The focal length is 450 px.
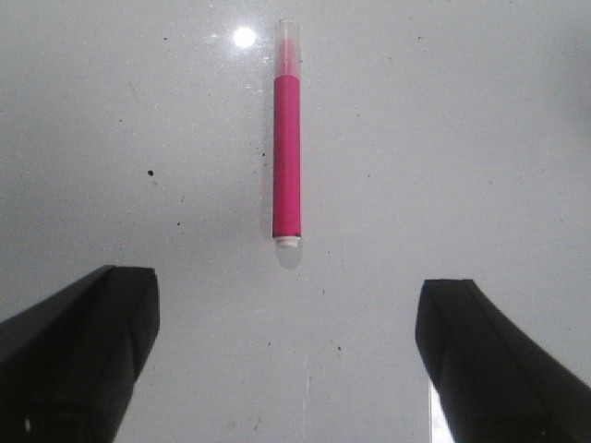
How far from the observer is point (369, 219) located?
261mm

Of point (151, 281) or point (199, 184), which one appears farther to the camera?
point (199, 184)

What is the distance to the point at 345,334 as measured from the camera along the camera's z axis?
0.249 meters

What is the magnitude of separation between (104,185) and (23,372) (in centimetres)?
20.5

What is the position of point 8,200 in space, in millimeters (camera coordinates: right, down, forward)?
(-163, 0, 258)

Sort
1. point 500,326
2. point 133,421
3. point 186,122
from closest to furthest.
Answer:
point 500,326 → point 133,421 → point 186,122

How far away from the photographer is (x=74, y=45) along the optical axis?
277 mm

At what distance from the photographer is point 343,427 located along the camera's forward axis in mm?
240

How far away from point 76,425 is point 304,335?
188 millimetres

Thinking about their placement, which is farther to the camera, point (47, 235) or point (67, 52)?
point (67, 52)

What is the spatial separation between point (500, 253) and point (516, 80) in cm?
10.7

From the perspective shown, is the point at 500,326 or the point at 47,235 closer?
the point at 500,326

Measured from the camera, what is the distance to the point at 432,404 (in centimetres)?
24.3

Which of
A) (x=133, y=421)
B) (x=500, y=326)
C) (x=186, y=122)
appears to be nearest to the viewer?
(x=500, y=326)

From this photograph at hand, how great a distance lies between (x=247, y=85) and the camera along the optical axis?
275 millimetres

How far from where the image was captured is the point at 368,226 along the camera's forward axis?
0.260 metres

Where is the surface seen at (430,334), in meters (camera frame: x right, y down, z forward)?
(0.030, 0.030, 0.101)

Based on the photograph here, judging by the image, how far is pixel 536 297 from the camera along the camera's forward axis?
0.255m

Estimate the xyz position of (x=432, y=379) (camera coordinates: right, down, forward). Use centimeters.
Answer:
(3.0, 4.0, 10.1)

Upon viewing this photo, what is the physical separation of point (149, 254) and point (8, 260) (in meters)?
0.076

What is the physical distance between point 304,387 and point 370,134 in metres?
0.148

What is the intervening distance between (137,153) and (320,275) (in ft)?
0.419

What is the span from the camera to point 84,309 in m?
0.090
